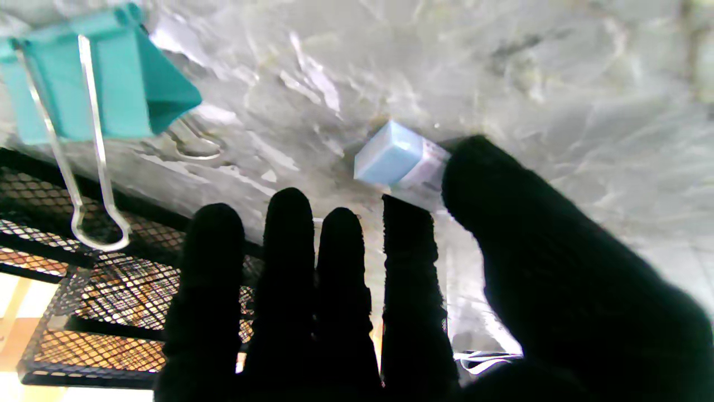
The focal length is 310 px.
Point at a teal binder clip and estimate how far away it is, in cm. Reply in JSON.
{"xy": [97, 88], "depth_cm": 7.2}
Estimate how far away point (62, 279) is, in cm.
19.5
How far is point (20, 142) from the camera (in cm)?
12.8
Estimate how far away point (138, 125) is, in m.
0.072
